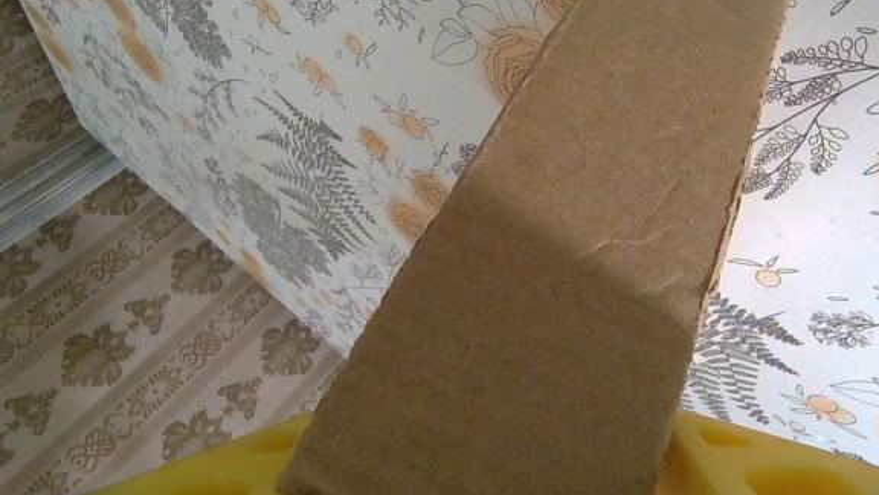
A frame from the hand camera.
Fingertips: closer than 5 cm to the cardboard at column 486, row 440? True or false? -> true
